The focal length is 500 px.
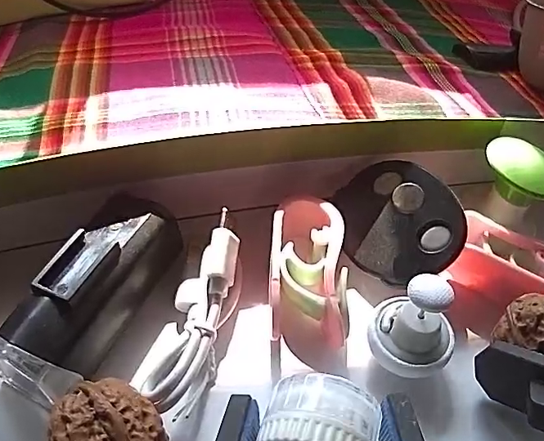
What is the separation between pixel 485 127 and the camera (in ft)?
0.609

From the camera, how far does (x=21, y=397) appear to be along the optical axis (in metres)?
0.123

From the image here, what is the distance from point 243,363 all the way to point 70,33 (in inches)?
9.72

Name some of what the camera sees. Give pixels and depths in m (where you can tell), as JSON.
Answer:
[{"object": "golf-ball stand", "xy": [415, 332], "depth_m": 0.130}, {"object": "white ribbed lid", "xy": [316, 436], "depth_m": 0.098}, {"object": "white cable", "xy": [194, 324]}, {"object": "black torch", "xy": [87, 291], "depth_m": 0.126}]

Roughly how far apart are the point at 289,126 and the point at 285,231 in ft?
0.114

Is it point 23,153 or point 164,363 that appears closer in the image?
point 164,363

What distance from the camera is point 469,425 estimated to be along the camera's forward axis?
5.12 inches

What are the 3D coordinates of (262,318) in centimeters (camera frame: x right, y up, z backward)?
(-0.3, -2.9, -15.0)

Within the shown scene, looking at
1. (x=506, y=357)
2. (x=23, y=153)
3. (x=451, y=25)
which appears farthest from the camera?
(x=451, y=25)

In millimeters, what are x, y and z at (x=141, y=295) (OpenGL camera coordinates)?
(-38, -21, -140)

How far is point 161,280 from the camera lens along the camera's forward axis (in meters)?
0.152

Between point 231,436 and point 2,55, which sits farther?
point 2,55

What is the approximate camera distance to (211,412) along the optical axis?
0.419 feet

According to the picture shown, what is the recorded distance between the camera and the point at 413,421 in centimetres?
10.0

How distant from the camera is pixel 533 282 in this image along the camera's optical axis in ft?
0.493

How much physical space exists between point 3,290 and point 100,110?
0.105 metres

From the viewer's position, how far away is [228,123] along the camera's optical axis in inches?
8.61

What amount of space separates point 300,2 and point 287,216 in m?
0.249
